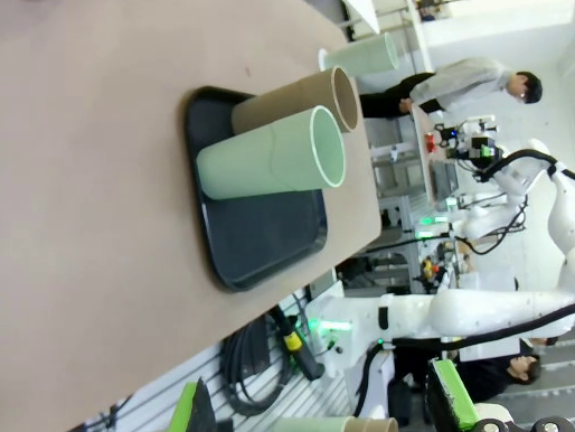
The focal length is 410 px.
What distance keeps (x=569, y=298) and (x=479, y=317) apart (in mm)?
219

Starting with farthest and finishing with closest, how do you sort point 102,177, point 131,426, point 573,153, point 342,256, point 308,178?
1. point 573,153
2. point 342,256
3. point 131,426
4. point 308,178
5. point 102,177

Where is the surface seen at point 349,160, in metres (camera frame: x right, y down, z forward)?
(0.147, -0.132, 0.954)

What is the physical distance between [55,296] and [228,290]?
0.775ft

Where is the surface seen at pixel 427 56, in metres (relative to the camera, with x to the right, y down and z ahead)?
(1.306, -1.504, 3.473)

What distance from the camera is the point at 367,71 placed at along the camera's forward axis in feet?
2.866

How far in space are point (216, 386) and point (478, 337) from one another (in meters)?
0.557

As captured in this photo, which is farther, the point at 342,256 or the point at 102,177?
the point at 342,256

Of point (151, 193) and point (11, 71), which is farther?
point (151, 193)

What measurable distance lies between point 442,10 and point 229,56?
4411 millimetres

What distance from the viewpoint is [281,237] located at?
622mm

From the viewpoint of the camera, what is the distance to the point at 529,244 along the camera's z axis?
426.2 centimetres

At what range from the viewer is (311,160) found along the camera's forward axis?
390 mm

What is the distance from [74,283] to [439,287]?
2.338 m

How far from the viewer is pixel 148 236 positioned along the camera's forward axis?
1.302 feet

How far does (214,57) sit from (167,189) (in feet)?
0.715

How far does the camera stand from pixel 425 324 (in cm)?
87.5

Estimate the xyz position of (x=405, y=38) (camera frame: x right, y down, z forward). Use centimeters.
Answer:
(120.4, -183.6, 381.6)

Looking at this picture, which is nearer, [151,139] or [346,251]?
[151,139]

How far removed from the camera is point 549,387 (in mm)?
3216

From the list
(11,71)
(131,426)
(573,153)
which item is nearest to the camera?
(11,71)

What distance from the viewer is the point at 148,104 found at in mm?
416

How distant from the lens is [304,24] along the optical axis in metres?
0.835
